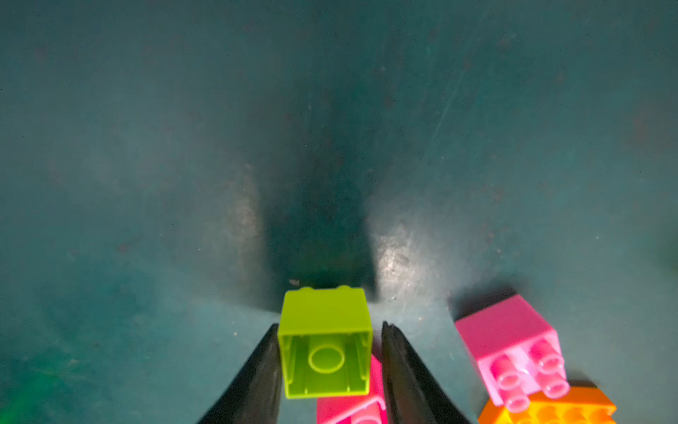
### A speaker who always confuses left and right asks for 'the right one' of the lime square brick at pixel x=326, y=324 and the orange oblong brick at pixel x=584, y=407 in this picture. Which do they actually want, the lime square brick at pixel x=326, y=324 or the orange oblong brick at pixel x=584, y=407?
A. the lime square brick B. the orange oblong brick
A

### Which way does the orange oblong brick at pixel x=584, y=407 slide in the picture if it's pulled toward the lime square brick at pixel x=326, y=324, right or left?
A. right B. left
B

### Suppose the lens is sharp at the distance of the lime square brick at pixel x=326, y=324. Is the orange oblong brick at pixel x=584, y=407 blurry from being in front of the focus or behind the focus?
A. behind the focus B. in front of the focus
A

